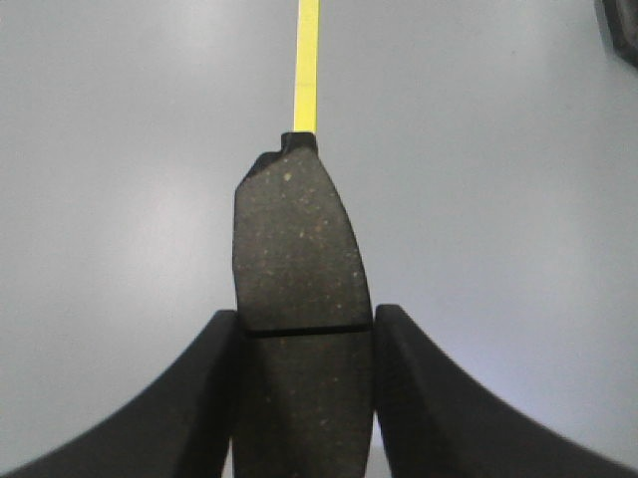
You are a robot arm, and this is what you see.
the spot at [294, 206] depth estimate (inches): 5.2
camera depth of the spot at [339, 200] (inches): 5.2
closer: the spot at [150, 444] or the spot at [410, 372]: spot at [150, 444]
the spot at [390, 449] depth (inches): 4.2
